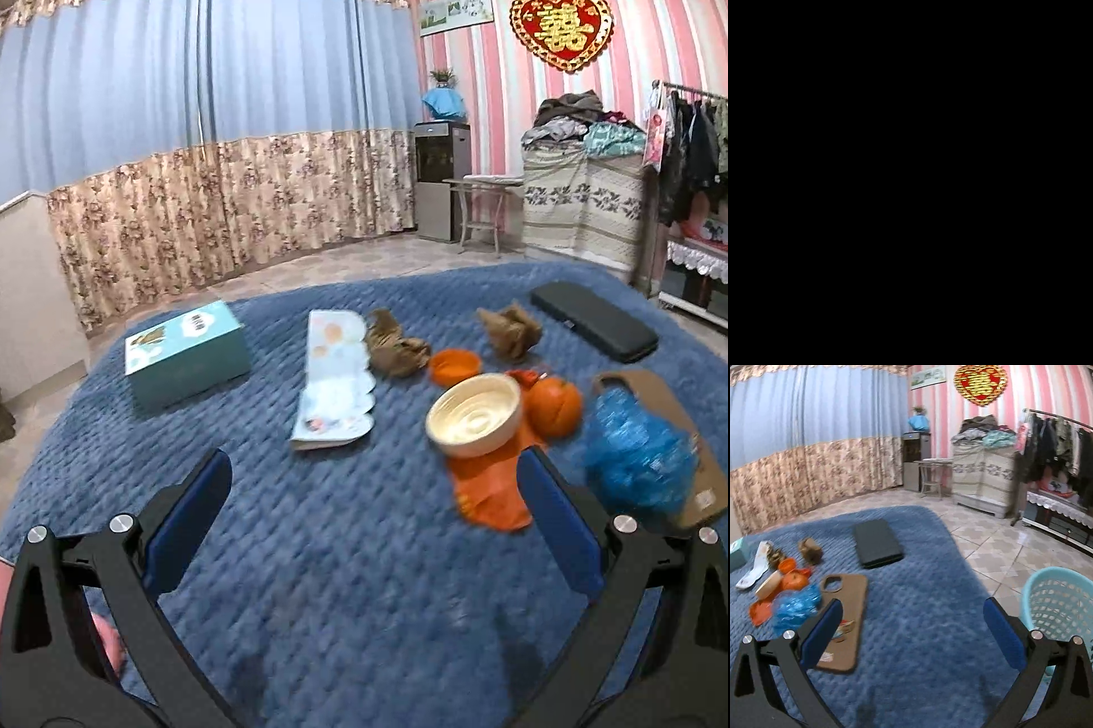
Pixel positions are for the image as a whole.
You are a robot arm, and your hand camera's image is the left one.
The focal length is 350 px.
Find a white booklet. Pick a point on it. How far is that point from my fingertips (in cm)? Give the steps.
Where the fingertips would meet: at (371, 444), depth ≈ 13.1 cm
White booklet: at (338, 383), depth ≈ 27.3 cm
Forward = object depth − fingertip depth = 27.3 − 13.1 = 14.2 cm
Right of the fingertips ≈ -2.7 cm
Down from the fingertips ≈ -1.2 cm
Straight-line distance = √(forward² + right² + down²) = √(14.2² + (-2.7)² + (-1.2)²) = 14.5 cm
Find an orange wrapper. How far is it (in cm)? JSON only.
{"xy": [490, 496], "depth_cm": 16.6}
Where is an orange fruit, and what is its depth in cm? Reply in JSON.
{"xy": [555, 403], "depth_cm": 19.9}
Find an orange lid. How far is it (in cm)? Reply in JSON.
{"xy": [454, 365], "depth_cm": 27.7}
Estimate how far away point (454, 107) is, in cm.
222.3
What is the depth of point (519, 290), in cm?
39.0
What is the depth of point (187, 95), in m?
1.477
